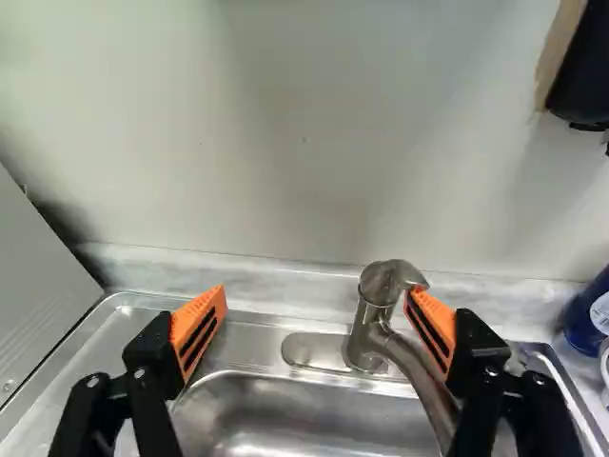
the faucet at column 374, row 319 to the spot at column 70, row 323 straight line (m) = 0.489
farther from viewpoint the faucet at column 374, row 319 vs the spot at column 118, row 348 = spot at column 118, row 348
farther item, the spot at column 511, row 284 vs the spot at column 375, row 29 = spot at column 511, row 284
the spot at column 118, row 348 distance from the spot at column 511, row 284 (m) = 0.652
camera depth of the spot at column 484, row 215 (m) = 0.307
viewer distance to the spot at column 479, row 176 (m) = 0.276
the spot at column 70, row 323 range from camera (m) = 0.367
